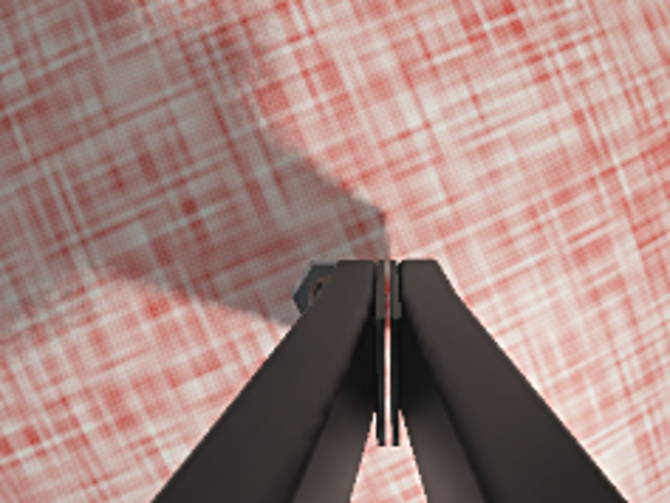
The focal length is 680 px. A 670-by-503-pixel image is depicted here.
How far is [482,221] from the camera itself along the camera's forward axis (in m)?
0.13

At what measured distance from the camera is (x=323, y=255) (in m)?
0.13

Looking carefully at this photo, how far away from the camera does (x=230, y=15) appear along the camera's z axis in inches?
4.85

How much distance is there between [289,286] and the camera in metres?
0.13

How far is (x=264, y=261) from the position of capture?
0.423 feet

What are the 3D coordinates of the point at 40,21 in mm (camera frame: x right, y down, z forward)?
(-58, -44, 119)

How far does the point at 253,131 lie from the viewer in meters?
0.13

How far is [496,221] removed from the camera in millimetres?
134

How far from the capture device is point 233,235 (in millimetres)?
128

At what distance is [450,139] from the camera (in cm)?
13.1
